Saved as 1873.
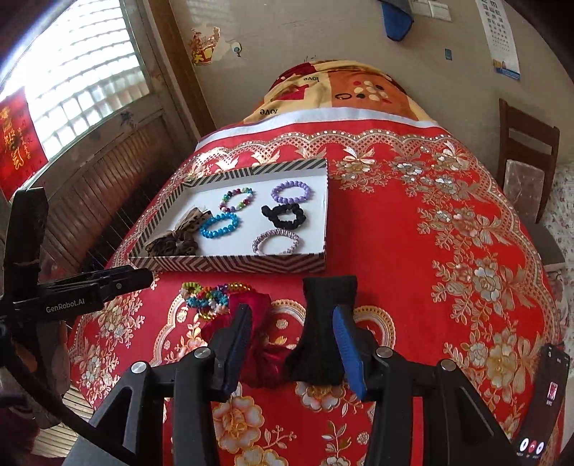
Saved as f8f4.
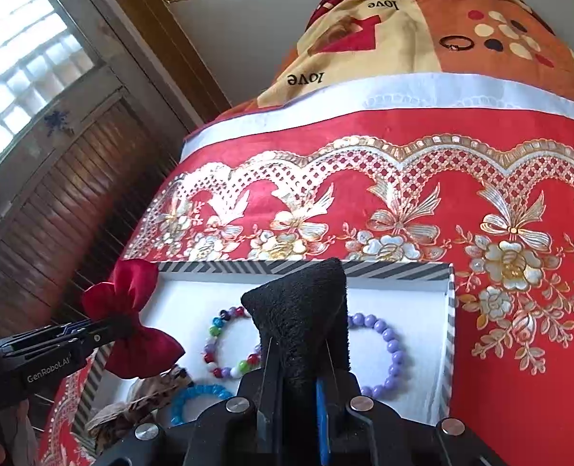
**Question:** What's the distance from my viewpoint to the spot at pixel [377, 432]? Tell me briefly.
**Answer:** Close to 0.060 meters.

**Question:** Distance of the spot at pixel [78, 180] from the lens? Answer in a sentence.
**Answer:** I'd say 0.480 meters.

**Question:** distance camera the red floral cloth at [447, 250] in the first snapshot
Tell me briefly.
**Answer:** Around 0.234 meters.

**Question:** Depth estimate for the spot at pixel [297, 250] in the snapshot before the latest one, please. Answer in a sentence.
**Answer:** The spot at pixel [297, 250] in the snapshot before the latest one sits about 0.285 meters away.

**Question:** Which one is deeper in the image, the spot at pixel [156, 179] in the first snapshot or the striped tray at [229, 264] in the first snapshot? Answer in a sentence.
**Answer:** The spot at pixel [156, 179] in the first snapshot is more distant.

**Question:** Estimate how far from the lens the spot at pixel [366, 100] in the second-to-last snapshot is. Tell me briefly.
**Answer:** 0.467 meters or so.

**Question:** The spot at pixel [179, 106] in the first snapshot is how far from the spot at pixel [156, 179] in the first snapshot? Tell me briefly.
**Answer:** About 0.339 meters apart.

